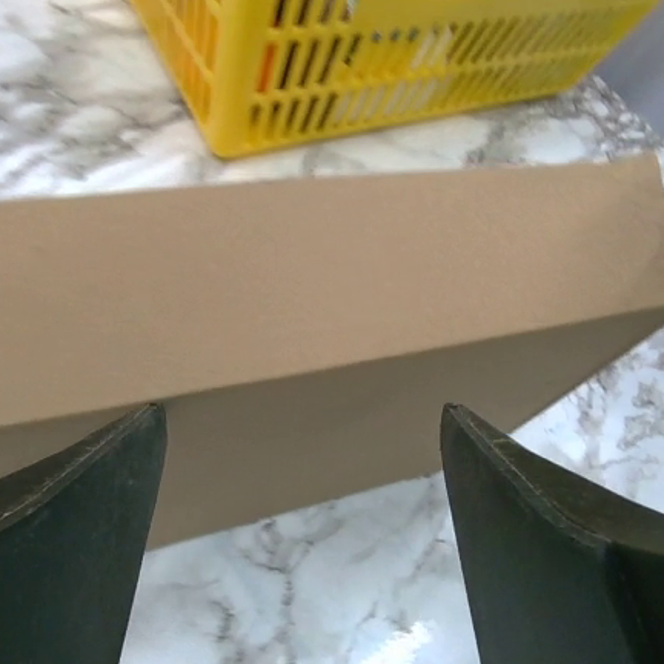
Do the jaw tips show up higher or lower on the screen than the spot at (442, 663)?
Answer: In the picture, the jaw tips appear higher than the spot at (442, 663).
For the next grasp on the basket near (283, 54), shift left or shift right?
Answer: Pretty sure it's left.
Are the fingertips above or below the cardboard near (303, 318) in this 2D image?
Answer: The fingertips appear below the cardboard near (303, 318) in the 2D image.
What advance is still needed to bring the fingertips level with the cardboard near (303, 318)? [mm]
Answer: 32 mm in the pointing direction.
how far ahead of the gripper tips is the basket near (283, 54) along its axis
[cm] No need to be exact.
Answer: 26 cm.
